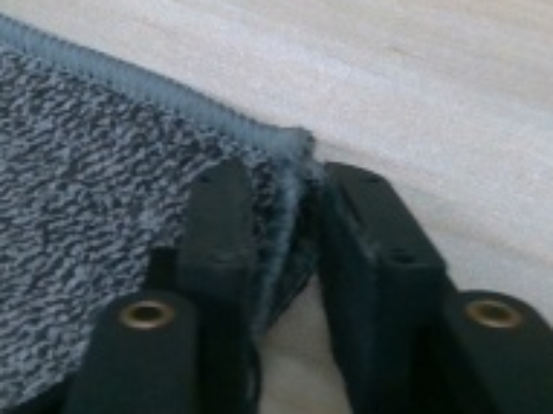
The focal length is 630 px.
**Question:** the spot at pixel (351, 195) vs the spot at pixel (421, 70), which is further away
**Answer:** spot at pixel (421, 70)

**Question:** how far is the spot at pixel (421, 33) from the spot at pixel (499, 273) in real life
Use m. Number only.
**Answer:** 0.049

**Question:** Give the depth of the spot at pixel (545, 50) relative to the camera. Use m. Number only.
**Answer:** 0.123

**Question:** Is the spot at pixel (505, 366) more than 0.1 m from where the picture was taken?
**Answer:** No

**Question:** In this picture, how far from the camera is the spot at pixel (421, 33)? Use m. Number only.
**Answer:** 0.126

**Question:** How much distance lies between the spot at pixel (505, 366) and the spot at pixel (230, 94), point to point? Use m. Number only.
**Answer:** 0.078

**Question:** What's the camera depth reading for the spot at pixel (499, 273)? Use m. Number only.
**Answer:** 0.113

